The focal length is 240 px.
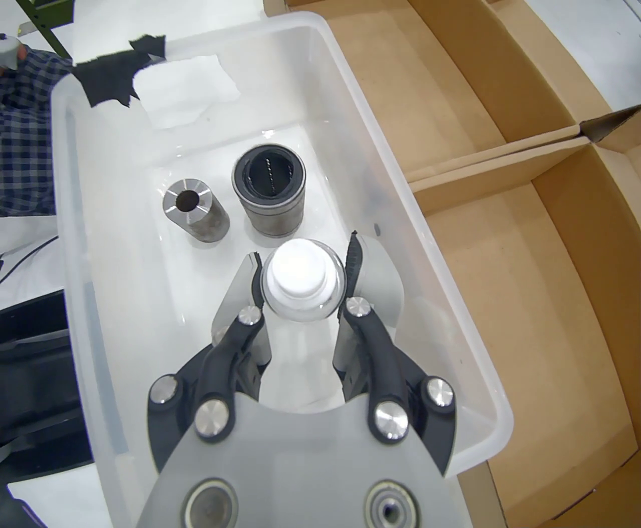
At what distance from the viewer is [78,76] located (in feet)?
0.485

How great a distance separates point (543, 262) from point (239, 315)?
30.3cm

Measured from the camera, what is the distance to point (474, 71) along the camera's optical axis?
0.264 m

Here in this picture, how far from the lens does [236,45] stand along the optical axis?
0.167 m

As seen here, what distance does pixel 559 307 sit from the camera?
222 mm

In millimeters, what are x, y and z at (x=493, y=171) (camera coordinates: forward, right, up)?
(182, 146, 67)

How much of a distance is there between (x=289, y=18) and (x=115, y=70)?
12.8 cm

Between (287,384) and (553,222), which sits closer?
(287,384)

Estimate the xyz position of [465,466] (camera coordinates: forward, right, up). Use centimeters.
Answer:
(11.0, 7.7, -10.6)

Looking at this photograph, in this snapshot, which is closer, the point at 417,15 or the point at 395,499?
the point at 395,499

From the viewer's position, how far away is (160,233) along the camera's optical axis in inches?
8.92

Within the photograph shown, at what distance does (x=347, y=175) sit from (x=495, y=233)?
16.7cm

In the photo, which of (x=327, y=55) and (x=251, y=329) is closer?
(x=251, y=329)

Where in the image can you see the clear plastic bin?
(385, 170)

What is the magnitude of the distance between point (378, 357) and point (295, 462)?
0.035 metres

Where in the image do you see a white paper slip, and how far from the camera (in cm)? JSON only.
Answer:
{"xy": [188, 93], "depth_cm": 18.8}

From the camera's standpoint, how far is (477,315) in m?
0.217

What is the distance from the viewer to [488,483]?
7.29 inches

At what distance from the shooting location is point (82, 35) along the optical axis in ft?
0.935
